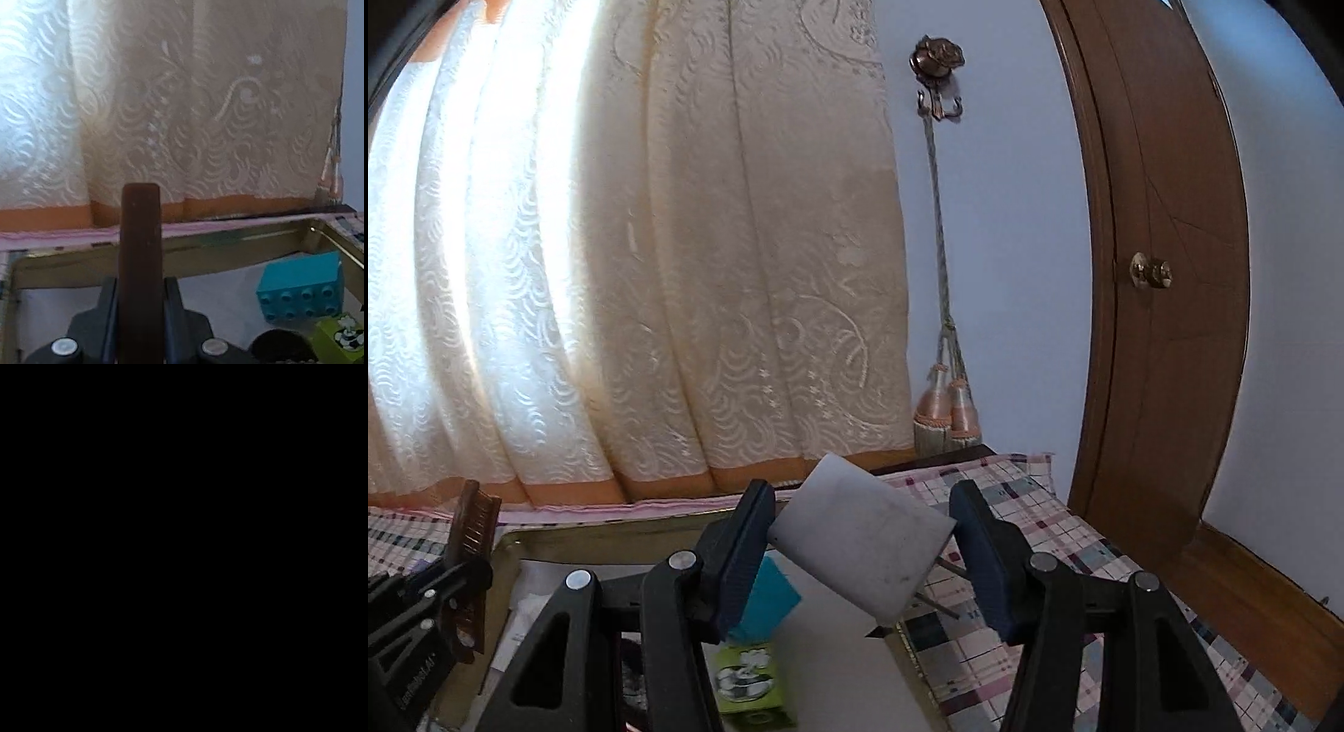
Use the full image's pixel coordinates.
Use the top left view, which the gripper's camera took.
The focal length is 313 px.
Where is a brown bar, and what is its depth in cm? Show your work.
Pixel: (141, 304)
Edges: (116, 312), (163, 312)
Apparent span = 163 - 116 = 47 px
Actual span ≈ 1.4 cm
Depth = focal length × actual span / apparent span = 313 × 1.4 / 47 = 9.3 cm
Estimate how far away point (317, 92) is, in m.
0.310
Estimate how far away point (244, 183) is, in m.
0.355
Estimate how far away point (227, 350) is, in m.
0.073
